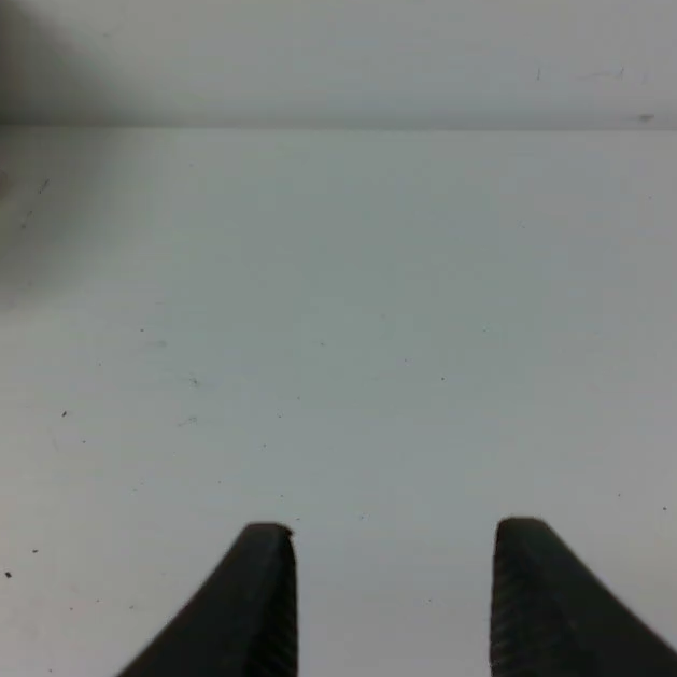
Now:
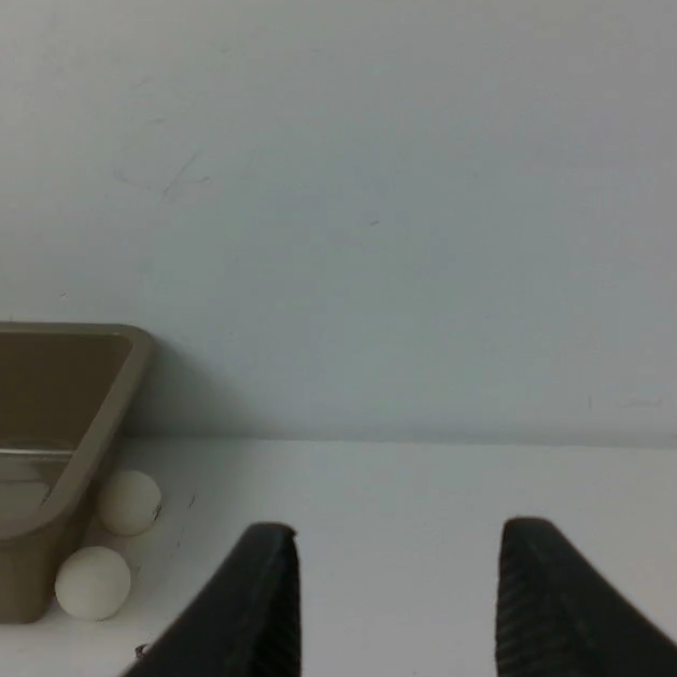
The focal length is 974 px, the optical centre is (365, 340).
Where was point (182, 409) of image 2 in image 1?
[31, 89]
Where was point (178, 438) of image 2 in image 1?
[28, 128]
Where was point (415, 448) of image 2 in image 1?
[325, 134]
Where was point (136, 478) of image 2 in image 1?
out of view
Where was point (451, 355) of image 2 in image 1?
[366, 8]
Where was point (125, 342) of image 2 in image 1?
out of view
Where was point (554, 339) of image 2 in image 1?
out of view
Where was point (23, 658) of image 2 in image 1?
out of view
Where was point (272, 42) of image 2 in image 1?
out of view
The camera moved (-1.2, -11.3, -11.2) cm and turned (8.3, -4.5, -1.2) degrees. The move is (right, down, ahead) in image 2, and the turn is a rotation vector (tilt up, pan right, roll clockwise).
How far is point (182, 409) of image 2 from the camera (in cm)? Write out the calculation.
In image 1: (31, 89)
Lens distortion: small
With the camera's turn undone = (31, 89) rotated by (-8.3, 4.5, 1.2) degrees = (126, 233)
Disparity in y = 233 - 409 = -176 px
Pixels from centre = 233 - 340 = -107 px
Depth = (focal length × move down - pixels from centre × move ahead) / disparity = (974 × (-11.3) - (-107) × (-11.2)) / (-176) = (-11006.2 - 1198.4) / (-176) = -12204.6 / (-176) = 69.3 cm
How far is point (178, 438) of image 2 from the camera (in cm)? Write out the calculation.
In image 1: (28, 128)
Lens distortion: small
With the camera's turn undone = (28, 128) rotated by (-8.3, 4.5, 1.2) degrees = (120, 270)
Disparity in y = 270 - 438 = -168 px
Pixels from centre = 270 - 340 = -70 px
Depth = (focal length × move down - pixels from centre × move ahead) / disparity = (974 × (-11.3) - (-70) × (-11.2)) / (-168) = (-11006.2 - 784) / (-168) = -11790.2 / (-168) = 70.2 cm
